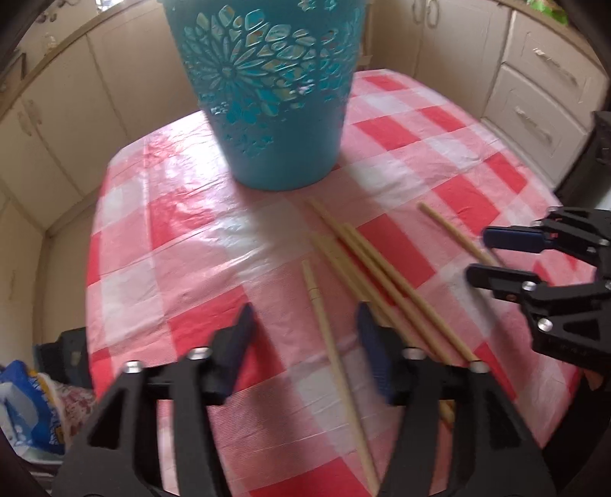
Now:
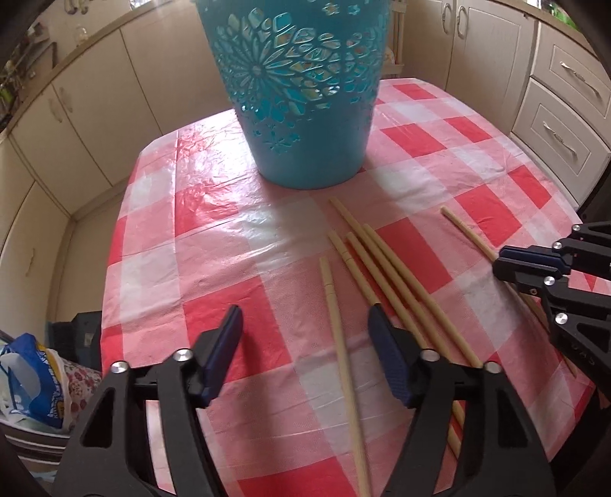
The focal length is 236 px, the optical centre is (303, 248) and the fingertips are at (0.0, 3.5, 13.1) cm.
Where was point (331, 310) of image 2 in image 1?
[319, 314]
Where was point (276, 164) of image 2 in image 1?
[249, 168]
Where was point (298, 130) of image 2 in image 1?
[271, 131]
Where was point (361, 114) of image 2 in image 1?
[335, 111]
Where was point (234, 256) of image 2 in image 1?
[214, 267]
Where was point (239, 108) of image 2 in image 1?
[209, 112]
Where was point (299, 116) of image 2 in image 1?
[272, 117]
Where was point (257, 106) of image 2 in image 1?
[228, 109]
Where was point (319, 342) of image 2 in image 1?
[309, 347]
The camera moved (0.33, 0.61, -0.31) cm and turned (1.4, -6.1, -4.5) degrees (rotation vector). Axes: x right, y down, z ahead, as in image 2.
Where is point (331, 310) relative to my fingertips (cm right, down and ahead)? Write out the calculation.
Same point in image 1: (319, 314)
Lens distortion: small
Without the rotation = (319, 314) rotated by (-1.4, 6.1, 4.5) degrees = (339, 323)
Shift in y = 323 - 310 = 13 px
Pixels from centre = 323 - 248 = 75 px
Depth = (focal length * move down - pixels from centre * move ahead) / shift = (236 * 0.61 - 75 * (-0.31)) / 13 = (143.96 - (-23.25)) / 13 = 167.21 / 13 = 12.9 cm
Right of the camera ≈ 1.6 cm
Down from the camera ≈ 3.5 cm
Offset = (right, down, depth) - fingertips = (1.6, 3.5, 12.9) - (0.0, 3.5, 13.1) = (1.6, 0.0, -0.2) cm
Between the fingers? yes
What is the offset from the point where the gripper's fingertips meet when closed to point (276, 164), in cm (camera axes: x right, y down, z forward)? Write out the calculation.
Same point in image 1: (249, 168)
Lens distortion: small
Without the rotation = (249, 168) rotated by (-1.4, 6.1, 4.5) degrees = (281, 173)
Shift in y = 173 - 164 = 9 px, too small to triangulate
Depth ≈ 16.4 cm
Right of the camera ≈ -2.0 cm
Down from the camera ≈ -6.1 cm
Offset = (right, down, depth) - fingertips = (-2.0, -6.1, 16.4) - (0.0, 3.5, 13.1) = (-2.0, -9.6, 3.3) cm
Between the fingers? no
